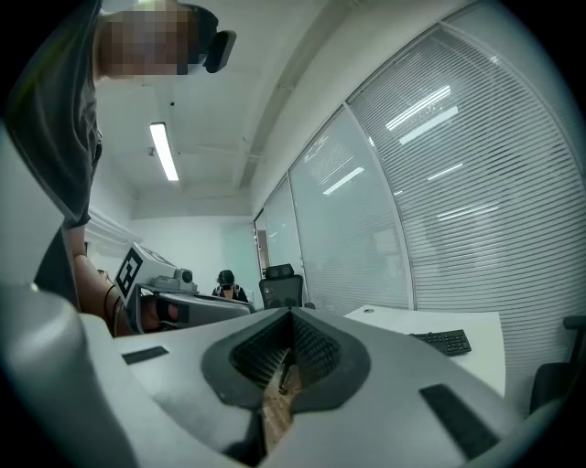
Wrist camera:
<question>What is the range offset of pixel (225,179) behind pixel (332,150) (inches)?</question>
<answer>~86 inches</answer>
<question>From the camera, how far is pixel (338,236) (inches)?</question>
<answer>~42 inches</answer>
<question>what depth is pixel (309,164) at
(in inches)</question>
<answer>~53 inches</answer>
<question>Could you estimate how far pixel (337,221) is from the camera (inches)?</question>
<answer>~43 inches</answer>
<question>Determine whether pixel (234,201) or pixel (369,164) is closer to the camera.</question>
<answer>pixel (369,164)</answer>
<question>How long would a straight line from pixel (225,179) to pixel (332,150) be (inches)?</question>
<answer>~122 inches</answer>
